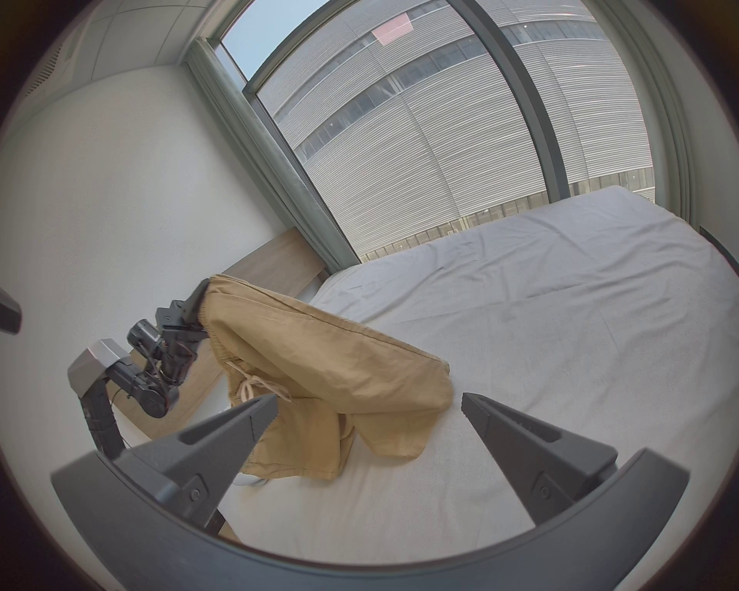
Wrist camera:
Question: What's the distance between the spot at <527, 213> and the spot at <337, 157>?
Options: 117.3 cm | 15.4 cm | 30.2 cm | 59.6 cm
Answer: 117.3 cm

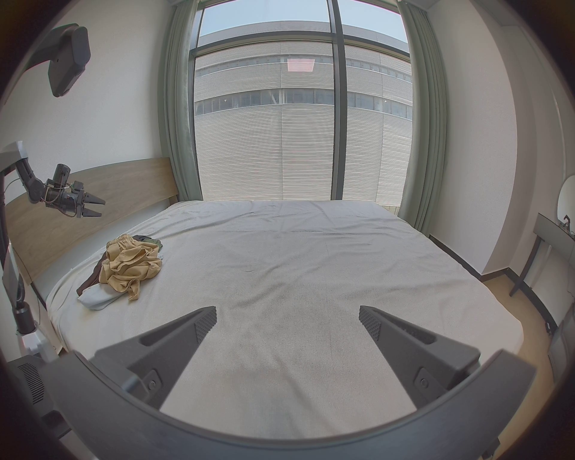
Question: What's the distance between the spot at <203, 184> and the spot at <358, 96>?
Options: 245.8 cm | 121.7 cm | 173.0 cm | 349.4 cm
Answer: 173.0 cm

